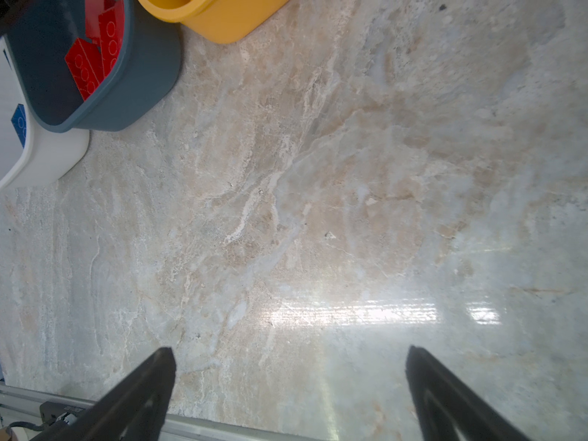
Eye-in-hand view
Input: In terms of distance to the camera, which is greater: the point at x=133, y=89 or the point at x=363, y=108?
Output: the point at x=133, y=89
Input: Between the point at x=119, y=361 and the point at x=236, y=182, what's closest to the camera?
Output: the point at x=236, y=182
Input: So how far away from us is the point at x=37, y=416 in this picture (mm)?
Output: about 454mm
Input: Depth of the point at x=384, y=399 from the viewer (mm)?
Output: about 210mm
